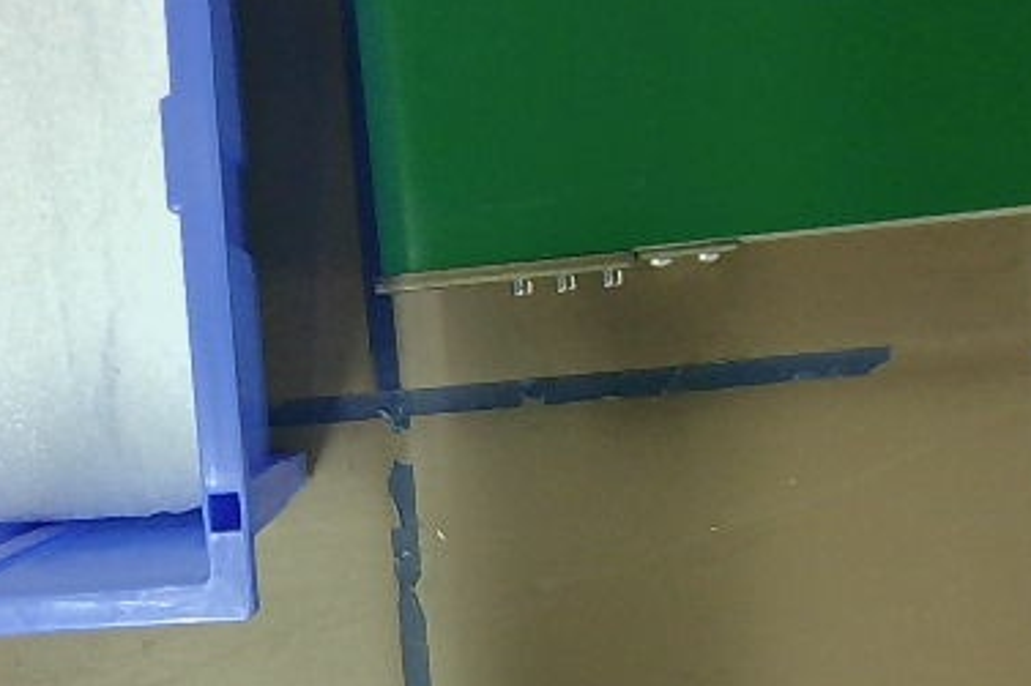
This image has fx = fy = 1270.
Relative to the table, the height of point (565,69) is 7.2 cm.
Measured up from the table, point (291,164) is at 0.0 cm.
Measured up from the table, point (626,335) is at 0.0 cm.
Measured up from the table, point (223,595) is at 14.2 cm.
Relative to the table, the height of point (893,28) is 7.1 cm.
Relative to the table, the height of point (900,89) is 7.1 cm.
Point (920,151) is 7.1 cm above the table.
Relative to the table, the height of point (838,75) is 7.2 cm.
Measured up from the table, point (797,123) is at 7.2 cm.
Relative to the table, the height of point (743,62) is 7.2 cm.
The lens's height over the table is 47.3 cm.
